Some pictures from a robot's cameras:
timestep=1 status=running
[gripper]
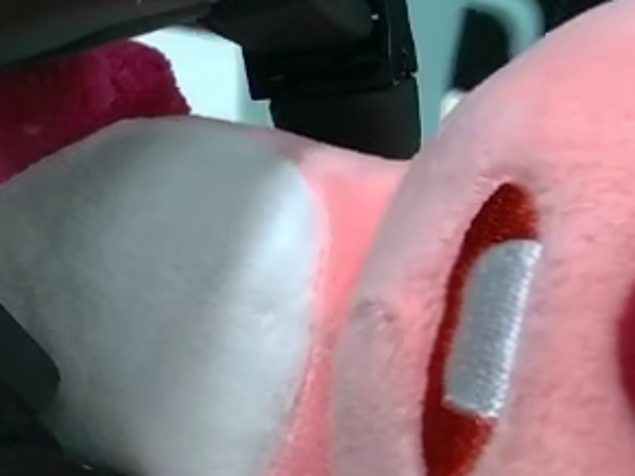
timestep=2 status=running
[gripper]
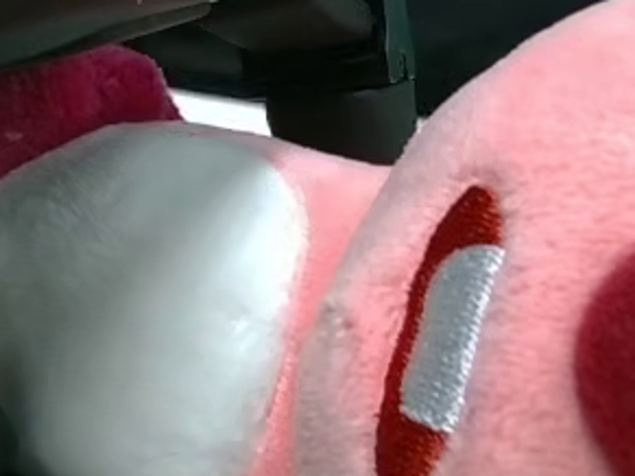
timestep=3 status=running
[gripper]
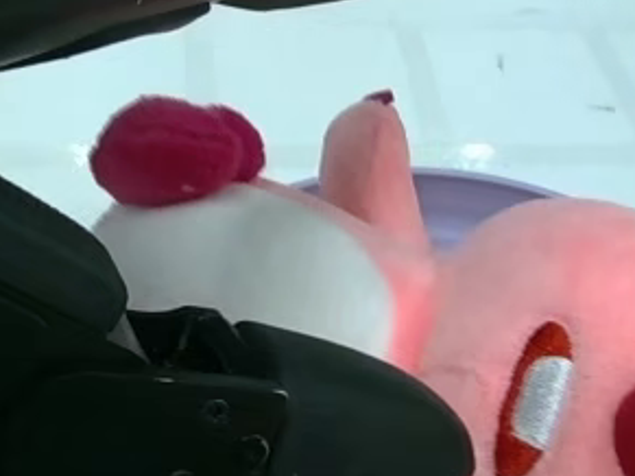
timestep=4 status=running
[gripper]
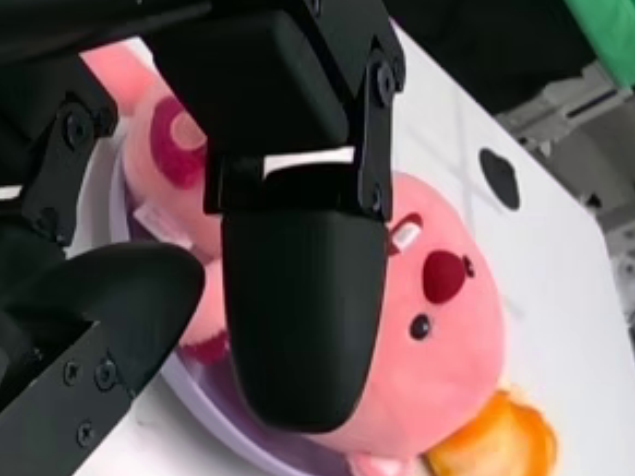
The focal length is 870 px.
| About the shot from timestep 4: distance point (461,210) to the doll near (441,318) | 32.0 cm |
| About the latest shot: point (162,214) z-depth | 30.7 cm |
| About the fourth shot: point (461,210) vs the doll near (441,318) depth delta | 31.0 cm |
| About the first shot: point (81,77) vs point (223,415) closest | Point (223,415) |
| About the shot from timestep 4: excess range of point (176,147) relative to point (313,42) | 17.5 cm |
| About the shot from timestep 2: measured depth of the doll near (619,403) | 6.8 cm |
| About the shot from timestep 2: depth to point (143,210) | 10.6 cm |
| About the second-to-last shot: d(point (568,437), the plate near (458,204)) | 15.6 cm |
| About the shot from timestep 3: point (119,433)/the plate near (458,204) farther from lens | The plate near (458,204) |
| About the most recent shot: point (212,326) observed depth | 30.4 cm |
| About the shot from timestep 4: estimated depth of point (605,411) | 67.9 cm |
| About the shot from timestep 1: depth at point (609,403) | 6.8 cm |
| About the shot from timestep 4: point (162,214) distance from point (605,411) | 48.4 cm |
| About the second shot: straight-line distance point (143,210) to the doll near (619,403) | 6.1 cm |
